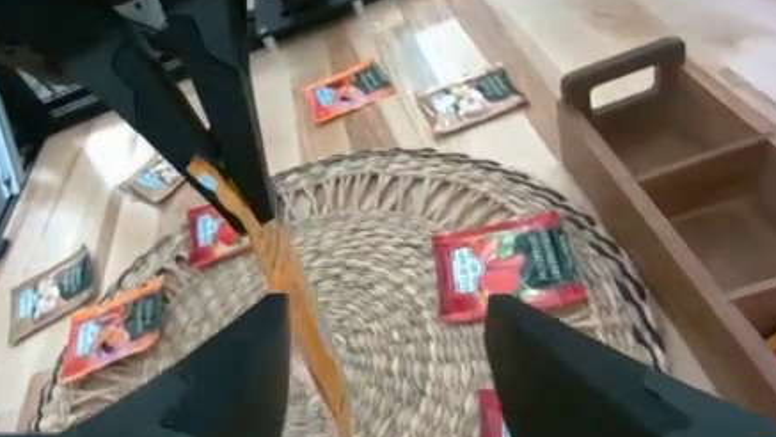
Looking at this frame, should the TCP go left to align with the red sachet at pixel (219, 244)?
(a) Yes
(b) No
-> (a) Yes
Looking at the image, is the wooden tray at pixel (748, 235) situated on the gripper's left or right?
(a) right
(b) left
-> (a) right
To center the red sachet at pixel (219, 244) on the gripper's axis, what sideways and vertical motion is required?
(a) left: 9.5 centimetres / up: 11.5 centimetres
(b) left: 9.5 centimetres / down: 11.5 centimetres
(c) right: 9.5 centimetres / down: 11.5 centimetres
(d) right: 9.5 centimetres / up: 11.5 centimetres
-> (b) left: 9.5 centimetres / down: 11.5 centimetres
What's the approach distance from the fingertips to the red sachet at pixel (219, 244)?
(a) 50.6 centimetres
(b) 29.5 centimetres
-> (b) 29.5 centimetres
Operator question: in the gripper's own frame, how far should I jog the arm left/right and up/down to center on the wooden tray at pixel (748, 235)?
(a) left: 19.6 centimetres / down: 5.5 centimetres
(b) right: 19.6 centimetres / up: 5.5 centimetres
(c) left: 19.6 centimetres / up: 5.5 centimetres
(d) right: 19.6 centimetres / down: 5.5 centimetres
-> (d) right: 19.6 centimetres / down: 5.5 centimetres
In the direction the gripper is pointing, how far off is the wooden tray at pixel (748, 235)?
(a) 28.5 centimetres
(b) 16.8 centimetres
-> (b) 16.8 centimetres
